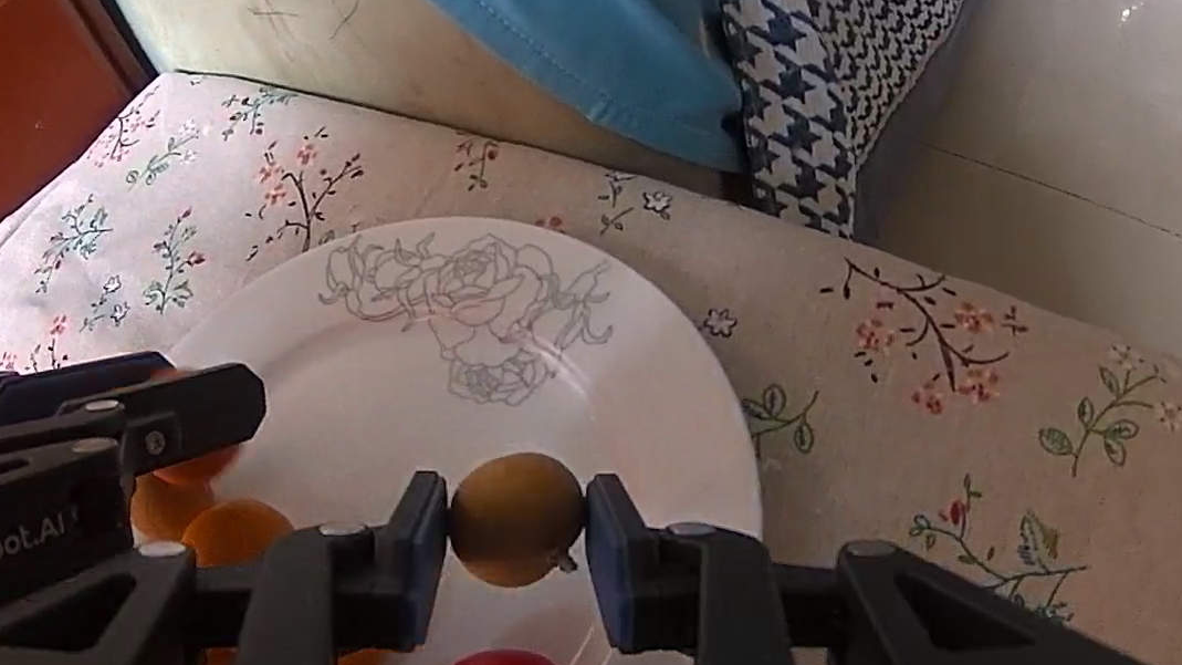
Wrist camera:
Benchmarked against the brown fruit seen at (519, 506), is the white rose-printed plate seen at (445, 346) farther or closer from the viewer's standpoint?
farther
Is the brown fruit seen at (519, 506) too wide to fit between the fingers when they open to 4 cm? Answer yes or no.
no
